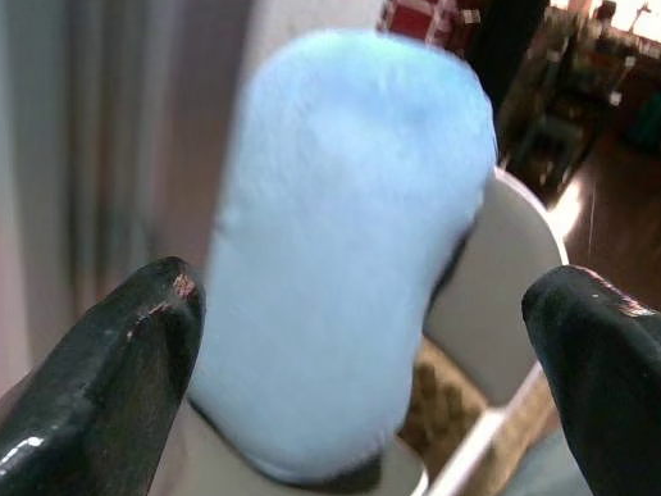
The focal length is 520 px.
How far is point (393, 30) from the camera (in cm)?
59.0
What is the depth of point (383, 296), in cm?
49.8
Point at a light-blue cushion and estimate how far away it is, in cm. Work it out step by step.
Pixel: (347, 240)
Endpoints: (250, 461), (401, 38)
Span in pixels = √((401 − 250)² + (461 − 38)²) = 449 px
Actual span ≈ 47.4 cm
Depth = focal length × actual span / span in pixels = 520 × 47.4 / 449 = 54.9 cm
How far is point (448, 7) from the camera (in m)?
0.558
